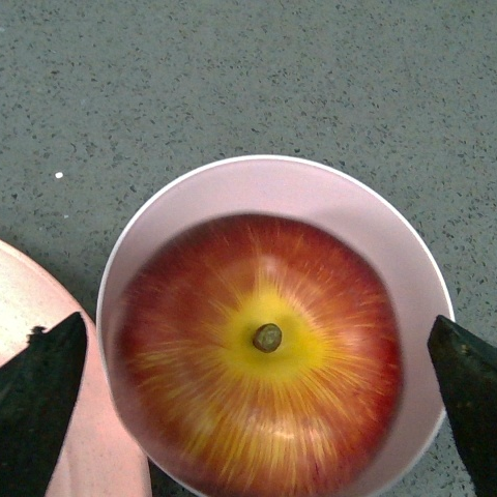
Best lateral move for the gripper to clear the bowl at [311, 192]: left.
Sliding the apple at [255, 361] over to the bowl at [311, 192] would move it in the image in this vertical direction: up.
